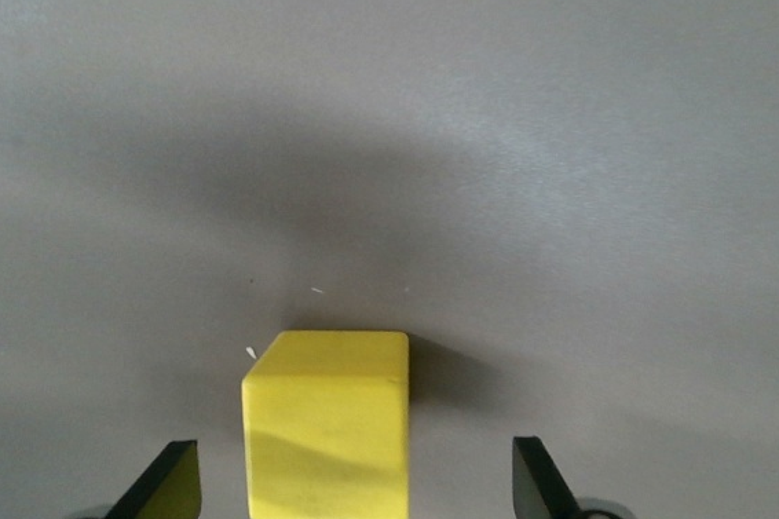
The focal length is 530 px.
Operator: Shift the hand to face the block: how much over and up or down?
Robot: left 8 mm and up 20 mm
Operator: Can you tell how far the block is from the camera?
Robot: 153 mm
